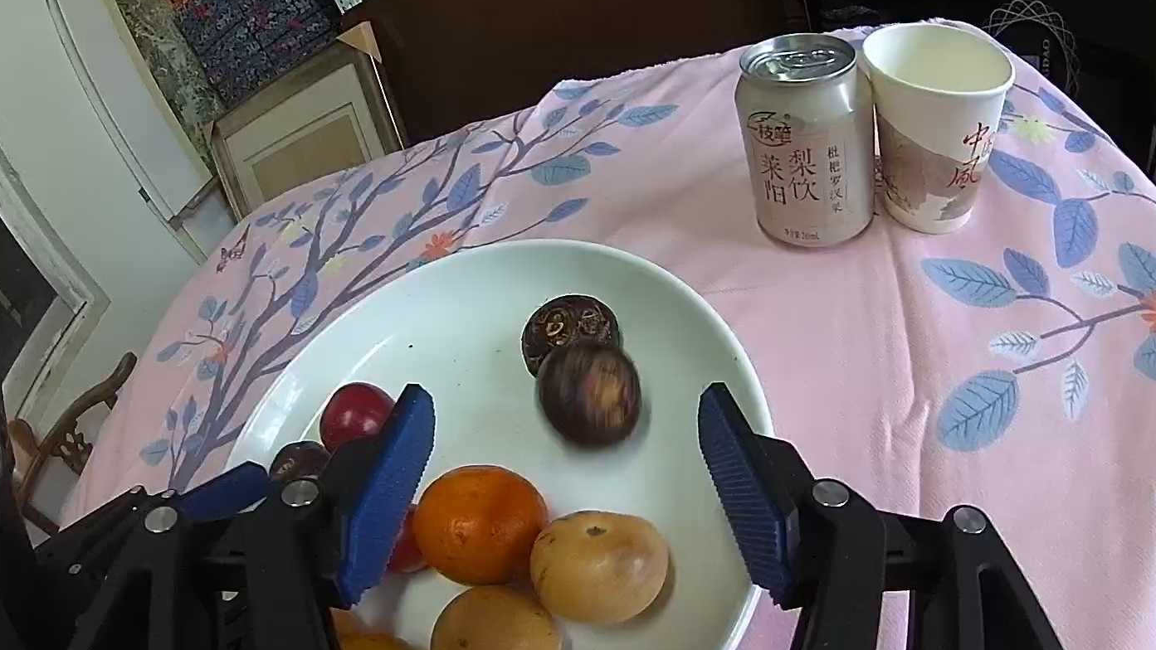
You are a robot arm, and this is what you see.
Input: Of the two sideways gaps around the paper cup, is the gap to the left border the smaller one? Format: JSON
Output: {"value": "no"}
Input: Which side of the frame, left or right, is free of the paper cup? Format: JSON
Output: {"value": "left"}
